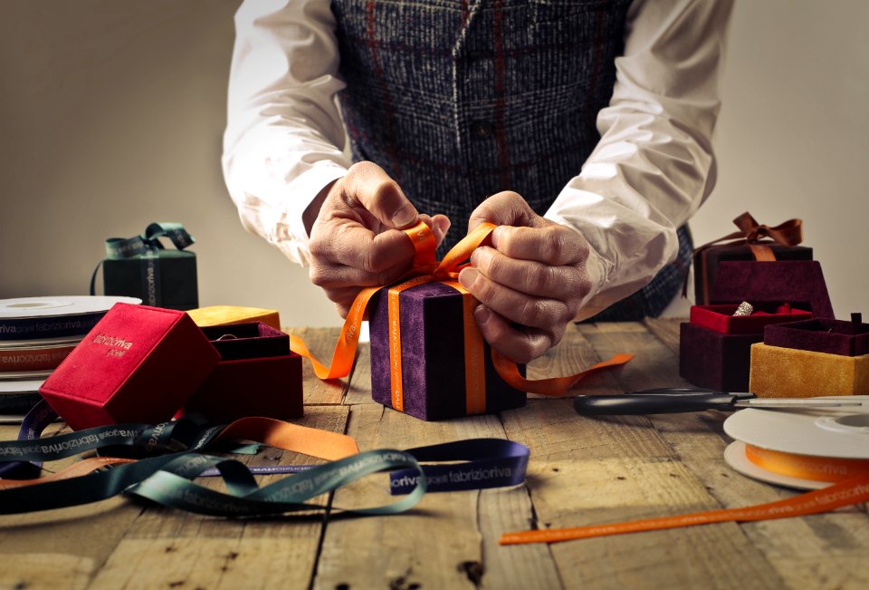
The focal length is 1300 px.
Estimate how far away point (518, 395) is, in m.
0.78
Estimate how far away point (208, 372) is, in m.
0.73
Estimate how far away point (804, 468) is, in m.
0.63
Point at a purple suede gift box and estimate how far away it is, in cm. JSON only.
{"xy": [430, 356], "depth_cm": 75.0}
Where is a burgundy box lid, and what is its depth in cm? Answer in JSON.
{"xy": [773, 285], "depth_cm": 85.1}
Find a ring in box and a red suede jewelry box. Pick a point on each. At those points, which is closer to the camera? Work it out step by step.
Ring in box: pixel (737, 334), depth ≈ 80.2 cm
Red suede jewelry box: pixel (130, 369), depth ≈ 70.3 cm
Compare the depths: 70.3 < 80.2
Closer: red suede jewelry box
